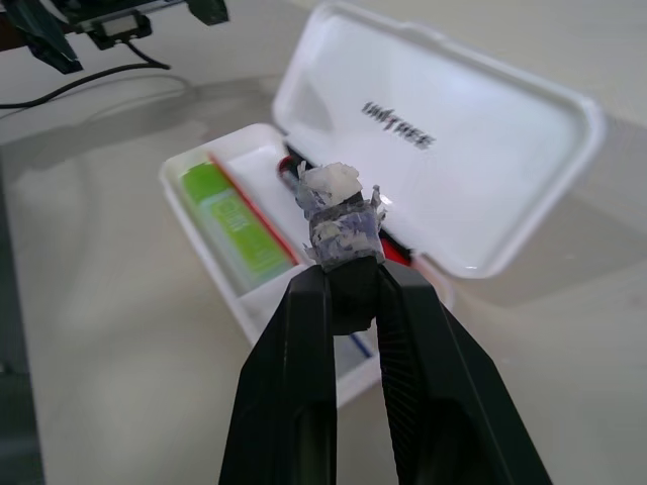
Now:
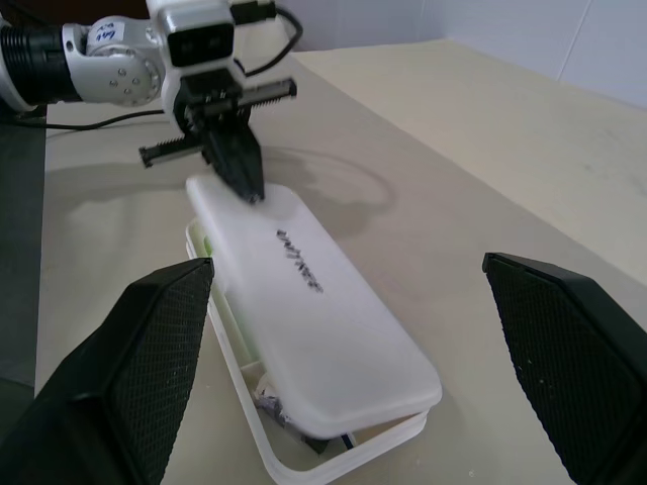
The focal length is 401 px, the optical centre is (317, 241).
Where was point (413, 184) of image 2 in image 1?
hidden
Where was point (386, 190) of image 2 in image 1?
hidden
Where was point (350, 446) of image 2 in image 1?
[369, 353]
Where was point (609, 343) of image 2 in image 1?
on the gripper
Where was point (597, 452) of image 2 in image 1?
on the gripper
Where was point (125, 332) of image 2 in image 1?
on the gripper
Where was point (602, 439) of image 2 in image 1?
on the gripper
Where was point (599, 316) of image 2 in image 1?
on the gripper
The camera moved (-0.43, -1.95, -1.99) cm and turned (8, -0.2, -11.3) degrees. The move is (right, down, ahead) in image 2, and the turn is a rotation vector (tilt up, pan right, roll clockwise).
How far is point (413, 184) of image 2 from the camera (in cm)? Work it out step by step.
Match in image 1: hidden, so can't triangulate
Depth ≈ 39.8 cm
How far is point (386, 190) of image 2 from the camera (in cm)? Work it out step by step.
Match in image 1: hidden, so can't triangulate
Depth ≈ 38.6 cm
